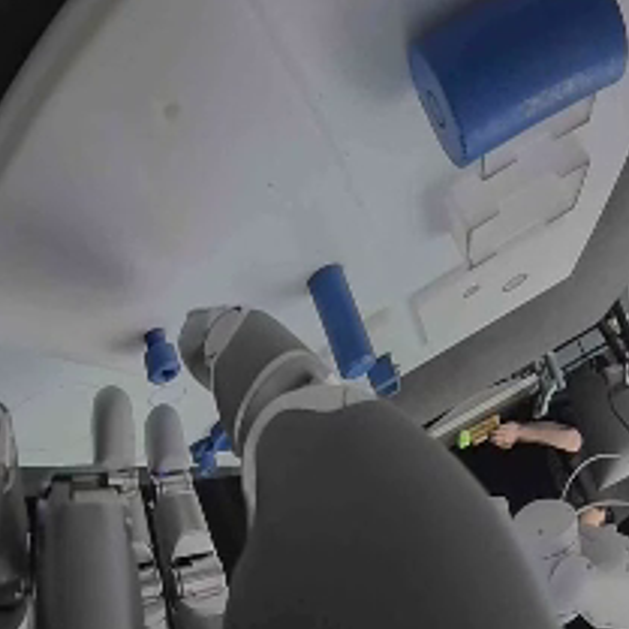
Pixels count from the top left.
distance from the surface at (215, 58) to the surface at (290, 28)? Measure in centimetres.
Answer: Around 1.9cm, point to point.
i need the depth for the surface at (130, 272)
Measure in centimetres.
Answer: 11.7cm from the camera.
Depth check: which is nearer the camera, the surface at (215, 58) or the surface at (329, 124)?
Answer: The surface at (215, 58) is the nearer one.
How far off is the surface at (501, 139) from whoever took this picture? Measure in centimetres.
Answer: I'd estimate 11.0cm.
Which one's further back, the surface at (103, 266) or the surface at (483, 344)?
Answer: The surface at (483, 344) sits farther back.
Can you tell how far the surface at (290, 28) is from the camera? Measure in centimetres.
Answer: Somewhere near 9.2cm.
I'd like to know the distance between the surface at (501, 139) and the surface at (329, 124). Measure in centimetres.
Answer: They're about 4.9cm apart.
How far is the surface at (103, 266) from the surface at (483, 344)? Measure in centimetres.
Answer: The distance is about 45.2cm.
